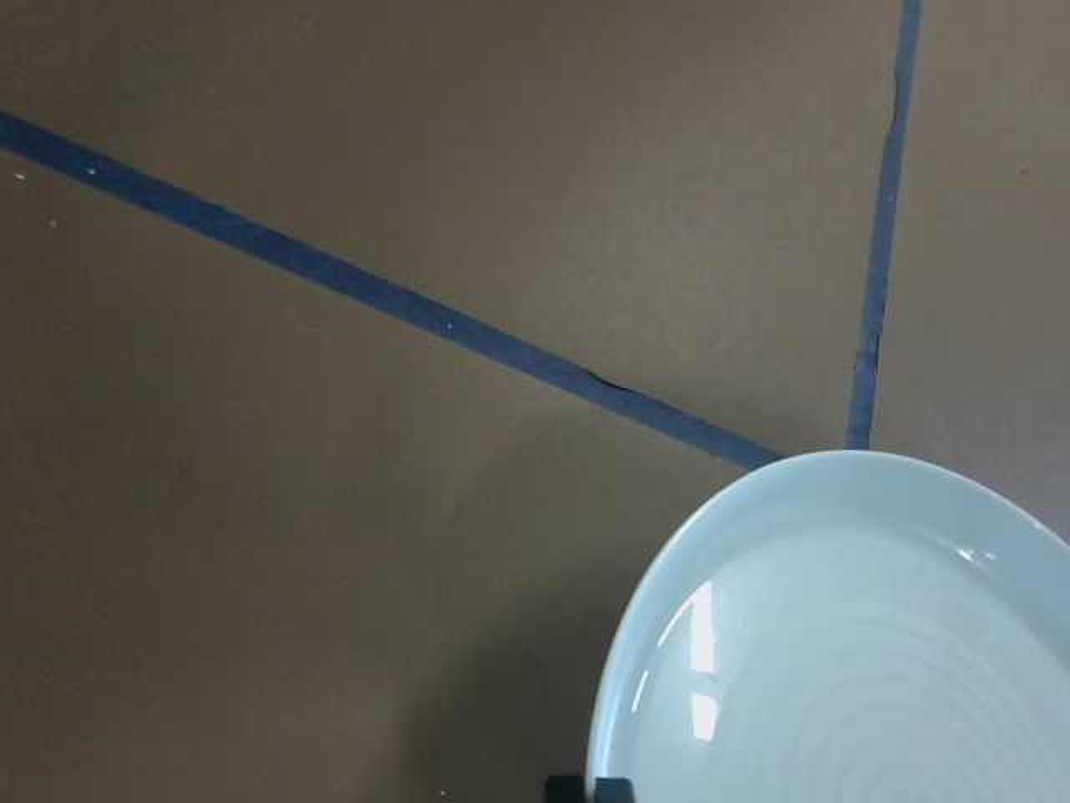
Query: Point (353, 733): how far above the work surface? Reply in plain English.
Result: Its height is 0.0 centimeters.
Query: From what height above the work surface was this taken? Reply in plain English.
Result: It's 21.1 centimeters up.
